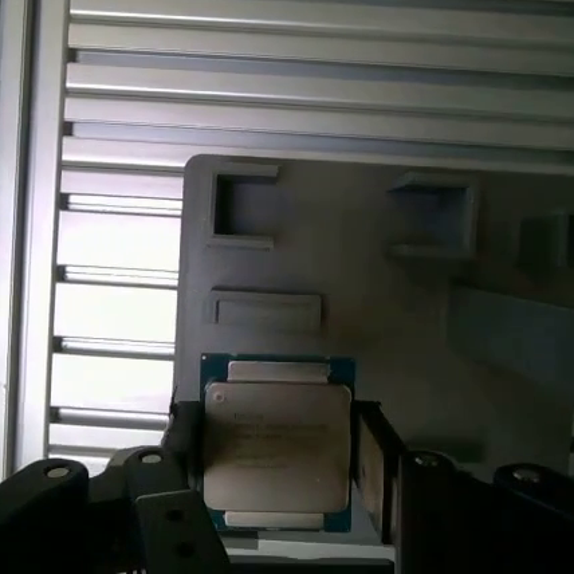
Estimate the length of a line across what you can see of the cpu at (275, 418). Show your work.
Actual size ≈ 5.0 cm
Endpoints: (274, 528), (277, 357)
Size in the image = √((277 - 274)² + (528 - 357)²) = 171 px
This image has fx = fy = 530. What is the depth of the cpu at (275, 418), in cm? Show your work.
Depth = focal length × actual size / size in the image = 530 × 5.0 / 171 = 15.5 cm
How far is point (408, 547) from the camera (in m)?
0.094
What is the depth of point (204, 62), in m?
0.287
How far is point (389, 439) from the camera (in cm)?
13.5
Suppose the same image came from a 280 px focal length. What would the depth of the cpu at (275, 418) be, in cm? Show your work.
Depth = focal length × actual size / size in the image = 280 × 5.0 / 171 = 8.2 cm
